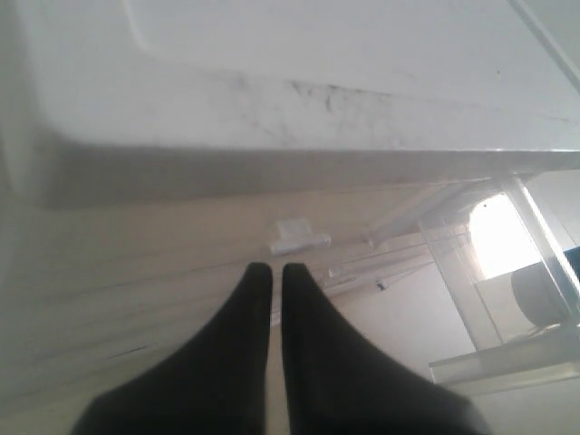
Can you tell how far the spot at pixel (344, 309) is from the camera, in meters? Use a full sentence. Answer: The range from the camera to the spot at pixel (344, 309) is 0.409 m.
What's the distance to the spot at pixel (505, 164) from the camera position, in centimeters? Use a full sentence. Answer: From where the picture was taken, the spot at pixel (505, 164) is about 15.9 cm away.
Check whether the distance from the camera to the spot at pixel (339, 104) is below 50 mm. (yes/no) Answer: No.
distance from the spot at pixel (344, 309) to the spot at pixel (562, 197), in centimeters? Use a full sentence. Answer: Between the spot at pixel (344, 309) and the spot at pixel (562, 197), the distance is 63.7 cm.
